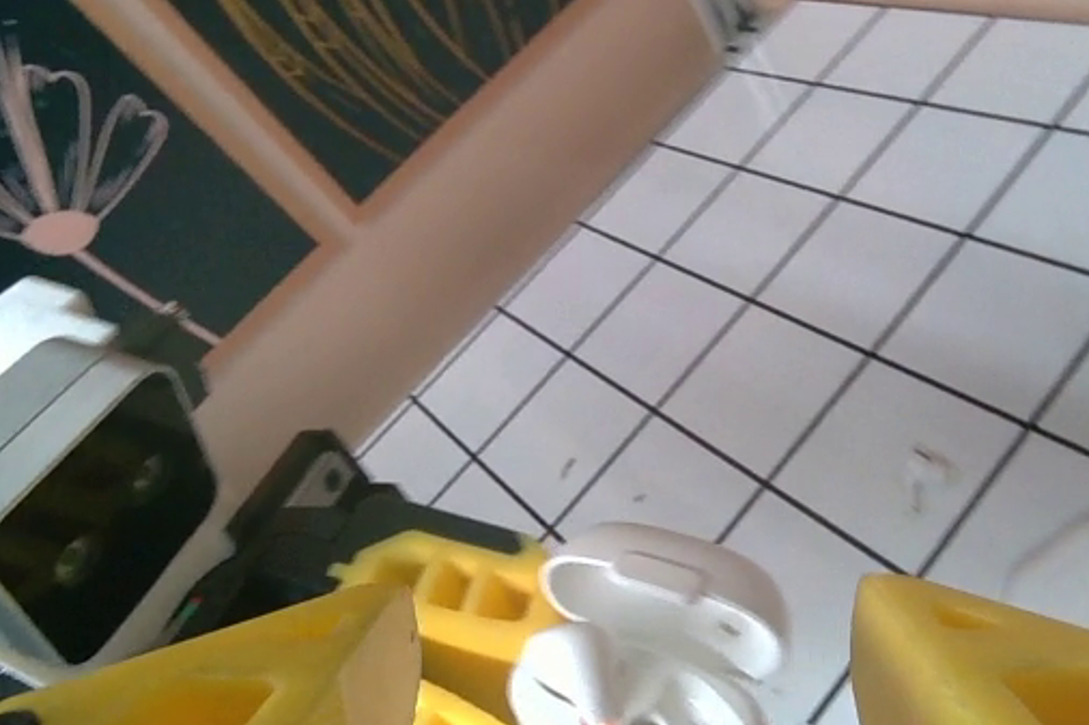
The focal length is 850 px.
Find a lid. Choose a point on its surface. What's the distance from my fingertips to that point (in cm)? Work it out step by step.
Where the fingertips would meet: at (633, 623), depth ≈ 9.3 cm
Lid: at (670, 592), depth ≈ 14.1 cm
Forward = object depth − fingertip depth = 14.1 − 9.3 = 4.8 cm
Right of the fingertips ≈ 0.7 cm
Down from the fingertips ≈ 1.3 cm
Total distance = √(forward² + right² + down²) = √(4.8² + 0.7² + 1.3²) = 5.0 cm
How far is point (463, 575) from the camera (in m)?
0.175
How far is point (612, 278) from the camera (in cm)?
65.9
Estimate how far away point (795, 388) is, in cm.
51.3
